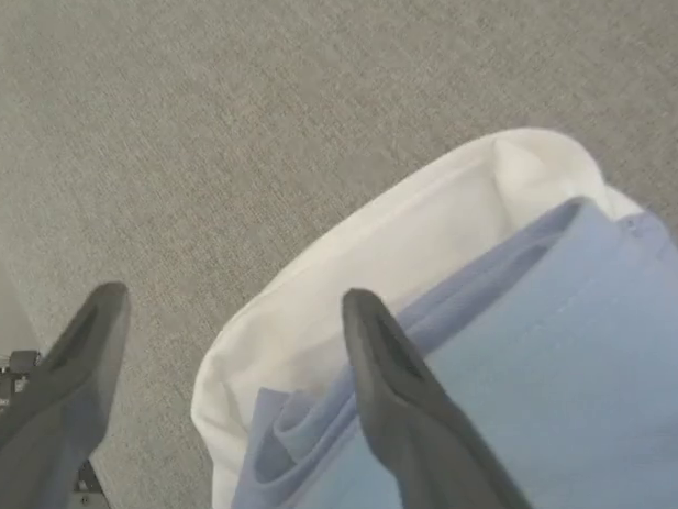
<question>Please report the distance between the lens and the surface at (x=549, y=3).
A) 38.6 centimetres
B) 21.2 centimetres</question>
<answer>B</answer>
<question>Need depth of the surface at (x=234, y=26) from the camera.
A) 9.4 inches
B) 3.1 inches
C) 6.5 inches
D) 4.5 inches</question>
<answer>A</answer>
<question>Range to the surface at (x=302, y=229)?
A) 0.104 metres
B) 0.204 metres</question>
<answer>B</answer>
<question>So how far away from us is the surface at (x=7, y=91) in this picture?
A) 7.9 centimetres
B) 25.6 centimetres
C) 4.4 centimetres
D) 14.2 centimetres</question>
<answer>B</answer>
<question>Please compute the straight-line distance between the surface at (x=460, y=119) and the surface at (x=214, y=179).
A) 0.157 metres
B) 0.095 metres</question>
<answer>B</answer>
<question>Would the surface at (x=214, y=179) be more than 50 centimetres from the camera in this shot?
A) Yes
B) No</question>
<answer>B</answer>
